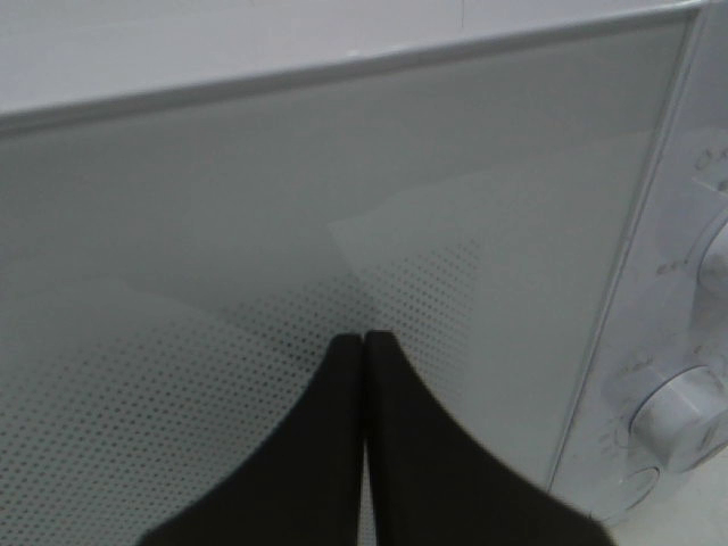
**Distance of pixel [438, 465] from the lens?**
Pixel [438, 465] sits 7.1 centimeters from the camera.

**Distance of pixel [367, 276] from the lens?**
Pixel [367, 276] sits 12.1 centimeters from the camera.

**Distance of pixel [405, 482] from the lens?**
Pixel [405, 482] sits 6.7 centimeters from the camera.

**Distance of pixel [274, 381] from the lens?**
Pixel [274, 381] sits 12.5 centimeters from the camera.

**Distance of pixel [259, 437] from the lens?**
Pixel [259, 437] sits 13.1 centimeters from the camera.

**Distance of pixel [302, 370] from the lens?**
Pixel [302, 370] sits 12.6 centimeters from the camera.

